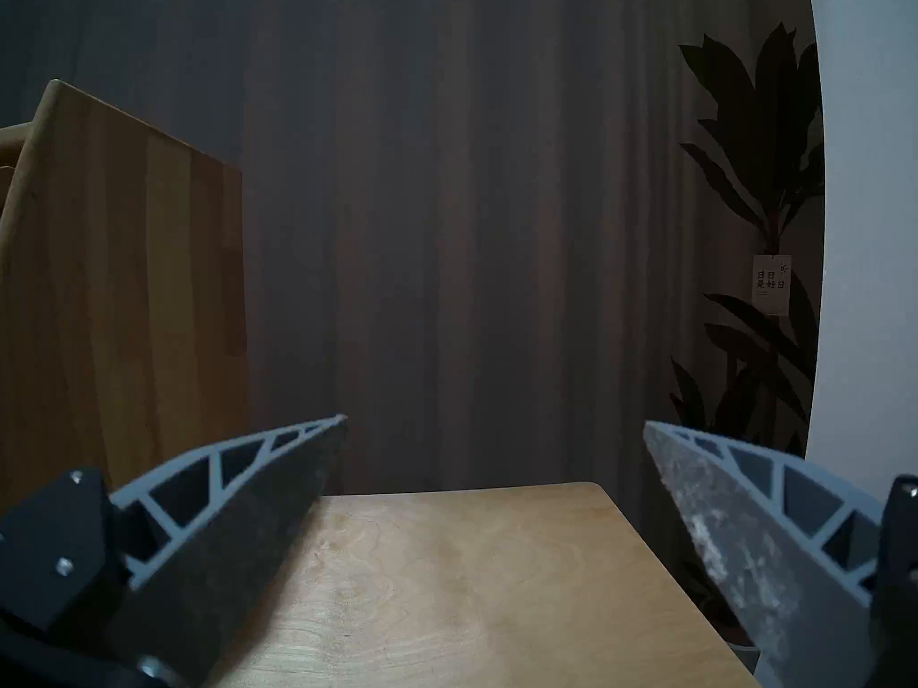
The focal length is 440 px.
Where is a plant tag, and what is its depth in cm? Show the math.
Location: (772, 268)
Edges: (769, 314), (772, 255)
Span in pixels = sqrt((772 - 769)**2 + (314 - 255)**2) = 59 px
True span ~ 12.2 cm
Depth = focal length * true span / span in pixels = 440 * 12.2 / 59 = 91.0 cm
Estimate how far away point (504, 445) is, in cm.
107.5
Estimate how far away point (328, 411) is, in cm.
100.4
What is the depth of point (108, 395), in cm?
25.8
